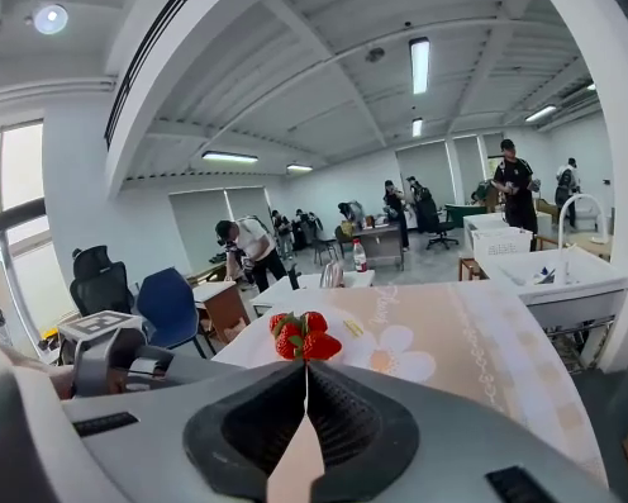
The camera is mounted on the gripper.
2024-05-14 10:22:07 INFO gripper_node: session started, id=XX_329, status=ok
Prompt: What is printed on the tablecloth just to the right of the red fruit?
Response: A white flower

Prompt: Between the point at 156,286 and the strawberries at 295,336, what's the distance (feet)? No need to be exact.
Response: 5

Prompt: What's the depth of the point at 156,286 in this frame (feet)? No need to be exact.
Response: 4

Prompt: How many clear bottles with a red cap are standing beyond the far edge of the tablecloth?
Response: Just one

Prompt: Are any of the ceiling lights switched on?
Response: Yes, several of the ceiling lights are on.

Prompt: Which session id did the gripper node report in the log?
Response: The gripper node reported session id XX_329.

